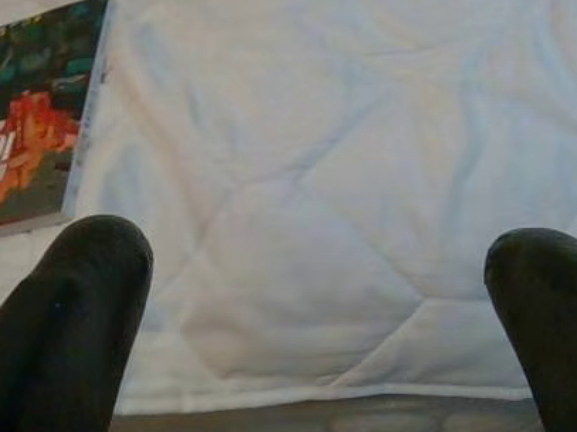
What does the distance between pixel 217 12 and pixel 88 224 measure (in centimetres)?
35.0

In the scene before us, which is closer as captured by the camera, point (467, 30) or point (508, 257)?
point (508, 257)

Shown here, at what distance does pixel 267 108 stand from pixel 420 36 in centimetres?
10.1

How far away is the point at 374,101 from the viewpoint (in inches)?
13.03

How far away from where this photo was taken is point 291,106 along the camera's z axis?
346mm

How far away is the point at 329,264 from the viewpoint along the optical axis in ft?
1.01

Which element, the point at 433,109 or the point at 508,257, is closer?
the point at 508,257

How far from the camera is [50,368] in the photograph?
0.06 metres

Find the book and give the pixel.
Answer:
[9, 122]

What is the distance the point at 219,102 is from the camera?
0.36 meters

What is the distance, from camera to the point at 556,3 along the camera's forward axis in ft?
1.07

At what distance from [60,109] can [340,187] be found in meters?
0.21

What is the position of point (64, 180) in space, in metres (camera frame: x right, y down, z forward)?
(-0.142, -0.022, 0.361)

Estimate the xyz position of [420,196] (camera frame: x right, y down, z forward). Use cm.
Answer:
(6.8, -1.0, 30.1)

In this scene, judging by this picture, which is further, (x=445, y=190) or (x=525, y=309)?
(x=445, y=190)

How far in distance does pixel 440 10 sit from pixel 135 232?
30.4 centimetres

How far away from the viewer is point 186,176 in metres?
0.34

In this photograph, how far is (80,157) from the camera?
0.37 meters
